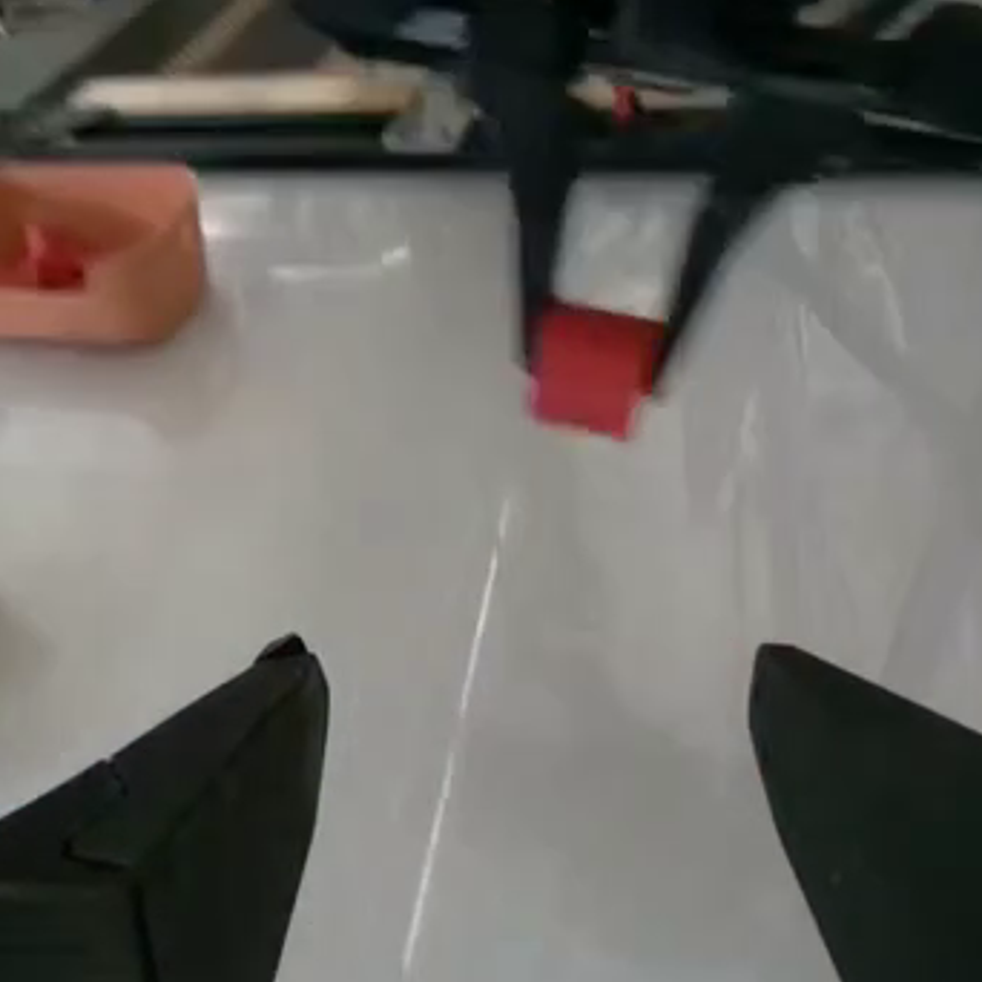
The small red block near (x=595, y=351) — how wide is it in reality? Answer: I'd say 30 mm.
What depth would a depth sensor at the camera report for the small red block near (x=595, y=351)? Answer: About 236 mm from the camera.
